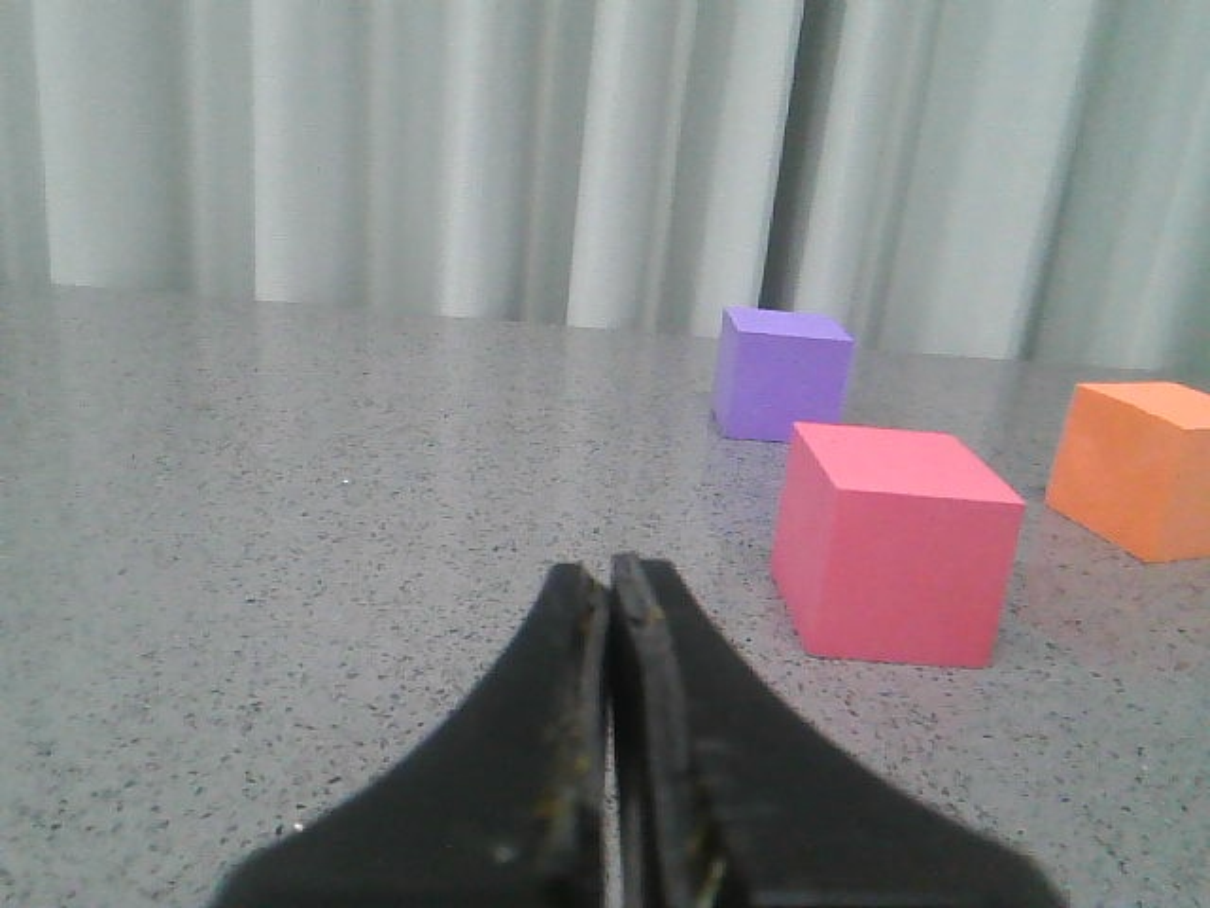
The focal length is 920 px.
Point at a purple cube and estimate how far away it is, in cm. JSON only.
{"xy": [783, 360], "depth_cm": 48.3}
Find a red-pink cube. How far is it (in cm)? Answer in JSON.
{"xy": [897, 524], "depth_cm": 28.9}
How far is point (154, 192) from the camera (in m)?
0.689
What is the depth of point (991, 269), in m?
0.719
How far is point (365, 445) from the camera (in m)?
0.442
